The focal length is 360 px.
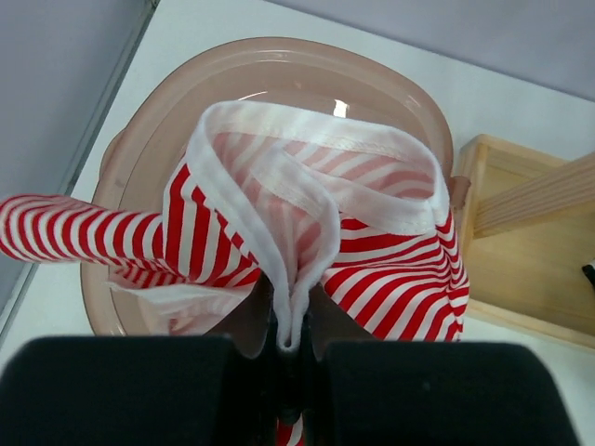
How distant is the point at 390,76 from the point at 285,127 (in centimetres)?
35.4

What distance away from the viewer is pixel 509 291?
48.6 centimetres

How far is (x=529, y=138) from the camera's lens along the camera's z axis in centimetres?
55.0

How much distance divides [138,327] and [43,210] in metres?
0.272

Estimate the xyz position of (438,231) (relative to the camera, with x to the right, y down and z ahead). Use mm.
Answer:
(56, 2, 145)

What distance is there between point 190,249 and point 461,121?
0.530 meters

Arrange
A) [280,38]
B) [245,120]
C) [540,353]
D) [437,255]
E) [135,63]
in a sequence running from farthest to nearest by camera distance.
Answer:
[135,63]
[540,353]
[280,38]
[437,255]
[245,120]

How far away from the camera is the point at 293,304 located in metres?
0.099

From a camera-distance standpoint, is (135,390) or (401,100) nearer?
(135,390)

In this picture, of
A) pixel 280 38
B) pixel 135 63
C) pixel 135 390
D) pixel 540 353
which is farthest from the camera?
pixel 135 63

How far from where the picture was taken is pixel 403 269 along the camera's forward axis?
5.97 inches

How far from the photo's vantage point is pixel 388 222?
138 mm

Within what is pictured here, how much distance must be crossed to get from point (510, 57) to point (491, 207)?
275 mm

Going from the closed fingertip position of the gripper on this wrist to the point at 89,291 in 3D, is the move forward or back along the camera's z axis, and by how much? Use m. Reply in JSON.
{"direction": "forward", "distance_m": 0.185}

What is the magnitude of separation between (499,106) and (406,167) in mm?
531

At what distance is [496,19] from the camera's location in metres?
0.490

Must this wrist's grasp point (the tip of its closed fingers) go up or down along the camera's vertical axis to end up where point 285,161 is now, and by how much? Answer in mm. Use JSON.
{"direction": "up", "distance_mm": 42}

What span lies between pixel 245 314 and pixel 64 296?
44.9cm

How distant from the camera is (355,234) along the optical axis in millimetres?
141

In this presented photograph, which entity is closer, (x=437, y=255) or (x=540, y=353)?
(x=437, y=255)

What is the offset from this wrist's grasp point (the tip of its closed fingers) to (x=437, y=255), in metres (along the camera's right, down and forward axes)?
(0.060, -0.007, 0.003)

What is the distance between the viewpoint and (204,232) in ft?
0.429

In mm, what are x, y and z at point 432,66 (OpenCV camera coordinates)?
(210, -251, 564)

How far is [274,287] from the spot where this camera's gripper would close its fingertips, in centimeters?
3.8

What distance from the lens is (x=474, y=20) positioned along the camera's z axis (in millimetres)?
499

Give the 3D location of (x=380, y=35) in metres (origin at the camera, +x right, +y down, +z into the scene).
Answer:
(0.129, -0.302, 0.569)

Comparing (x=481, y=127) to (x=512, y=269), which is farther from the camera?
(x=481, y=127)
